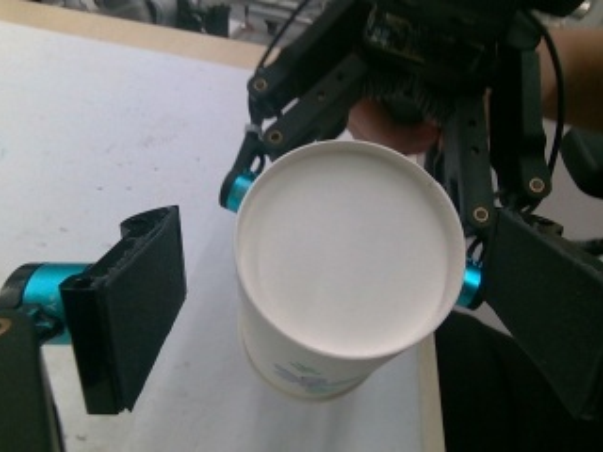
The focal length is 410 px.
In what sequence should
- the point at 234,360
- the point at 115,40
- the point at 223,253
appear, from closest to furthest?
the point at 234,360 → the point at 223,253 → the point at 115,40

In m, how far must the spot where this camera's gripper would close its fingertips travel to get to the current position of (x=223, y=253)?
0.158

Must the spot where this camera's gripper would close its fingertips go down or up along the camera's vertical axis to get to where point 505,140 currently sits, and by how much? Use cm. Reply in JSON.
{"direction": "up", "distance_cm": 3.9}

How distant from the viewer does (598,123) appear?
0.263 metres

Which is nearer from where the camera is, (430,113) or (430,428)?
(430,113)

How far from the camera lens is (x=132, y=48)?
0.444 meters

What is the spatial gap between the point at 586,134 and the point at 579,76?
0.120 metres

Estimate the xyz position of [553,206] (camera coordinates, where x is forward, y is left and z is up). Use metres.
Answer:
(1.279, -0.787, 0.062)

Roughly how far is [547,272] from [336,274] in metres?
0.044

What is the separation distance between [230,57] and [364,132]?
0.329 m

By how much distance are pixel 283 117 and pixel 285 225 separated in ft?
0.245

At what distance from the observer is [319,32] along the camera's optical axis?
15.0 cm

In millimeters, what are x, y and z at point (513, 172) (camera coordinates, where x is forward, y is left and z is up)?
(148, -77, 19)

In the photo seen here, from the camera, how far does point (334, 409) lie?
201 mm

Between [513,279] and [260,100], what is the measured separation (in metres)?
0.106

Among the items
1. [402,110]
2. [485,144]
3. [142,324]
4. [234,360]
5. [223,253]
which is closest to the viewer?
[142,324]

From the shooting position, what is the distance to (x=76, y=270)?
8.3 cm

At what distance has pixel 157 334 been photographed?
3.53 inches

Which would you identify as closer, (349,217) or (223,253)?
(349,217)

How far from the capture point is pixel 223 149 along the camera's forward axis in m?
0.336

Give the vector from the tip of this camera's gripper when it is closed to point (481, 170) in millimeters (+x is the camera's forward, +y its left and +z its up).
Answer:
(31, -55, 27)

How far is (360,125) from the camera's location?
203 millimetres

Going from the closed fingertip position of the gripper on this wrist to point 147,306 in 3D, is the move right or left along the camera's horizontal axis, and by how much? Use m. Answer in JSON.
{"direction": "left", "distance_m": 0.041}

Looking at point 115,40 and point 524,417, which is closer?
point 524,417

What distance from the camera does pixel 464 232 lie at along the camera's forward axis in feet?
0.465

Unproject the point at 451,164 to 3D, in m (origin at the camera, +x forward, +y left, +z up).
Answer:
(0.153, -0.056, 0.023)

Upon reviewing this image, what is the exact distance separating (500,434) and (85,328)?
0.330 metres
